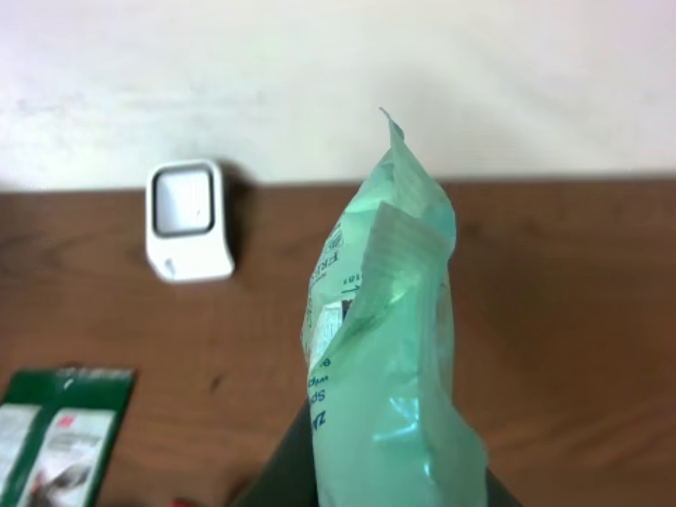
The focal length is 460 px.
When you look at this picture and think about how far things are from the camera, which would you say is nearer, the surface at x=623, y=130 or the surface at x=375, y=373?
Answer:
the surface at x=375, y=373
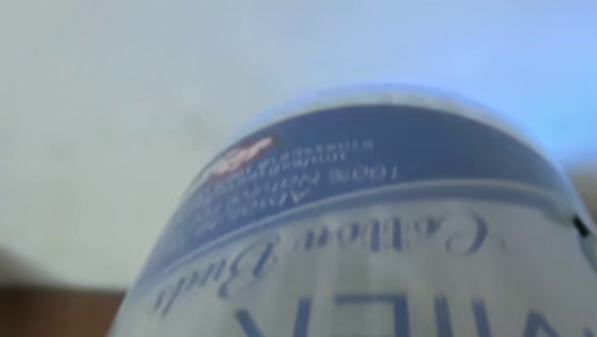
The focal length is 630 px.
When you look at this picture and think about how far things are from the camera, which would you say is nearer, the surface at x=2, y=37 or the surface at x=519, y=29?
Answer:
the surface at x=519, y=29
